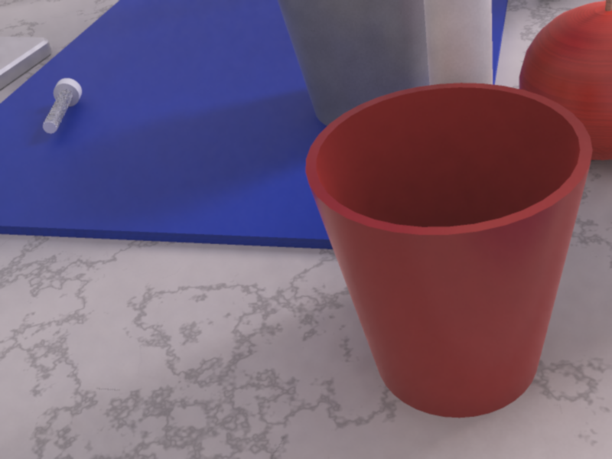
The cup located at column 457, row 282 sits 18.8cm from the camera.
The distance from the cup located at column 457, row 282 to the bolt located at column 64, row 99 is 31.9cm.
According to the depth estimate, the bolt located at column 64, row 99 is 43.7cm from the camera.
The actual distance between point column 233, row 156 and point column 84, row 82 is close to 16.0cm.
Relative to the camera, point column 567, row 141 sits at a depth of 20.8cm.
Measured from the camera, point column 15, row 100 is 47.3cm away.
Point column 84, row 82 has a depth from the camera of 47.9cm.
